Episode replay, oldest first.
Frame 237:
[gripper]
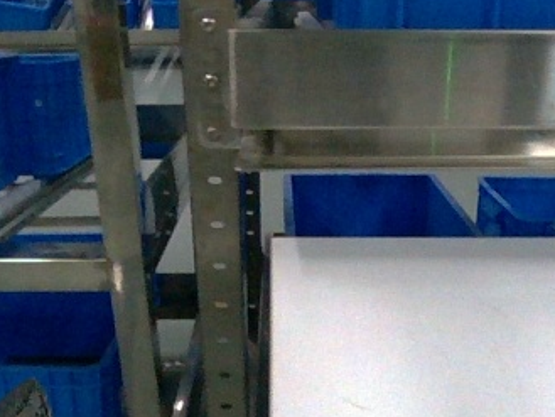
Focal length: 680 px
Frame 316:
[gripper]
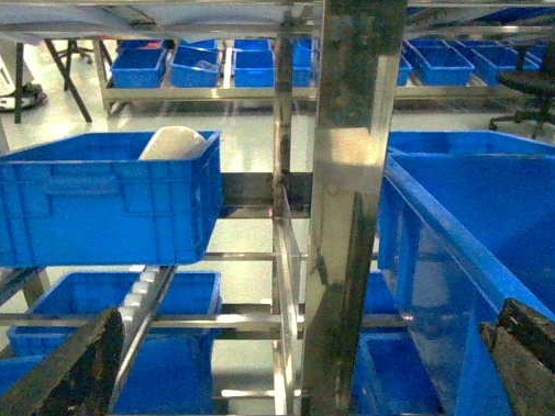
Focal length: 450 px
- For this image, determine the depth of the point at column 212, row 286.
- 45.9 in
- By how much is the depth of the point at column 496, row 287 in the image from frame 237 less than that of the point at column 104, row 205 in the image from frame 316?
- 3.9 in
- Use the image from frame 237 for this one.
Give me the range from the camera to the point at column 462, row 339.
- 18.4 in
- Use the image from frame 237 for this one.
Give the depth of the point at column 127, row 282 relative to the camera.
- 27.4 in
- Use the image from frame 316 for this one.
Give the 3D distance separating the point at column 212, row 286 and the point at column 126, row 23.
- 28.3 in
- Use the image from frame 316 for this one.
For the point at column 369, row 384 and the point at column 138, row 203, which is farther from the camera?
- The point at column 369, row 384
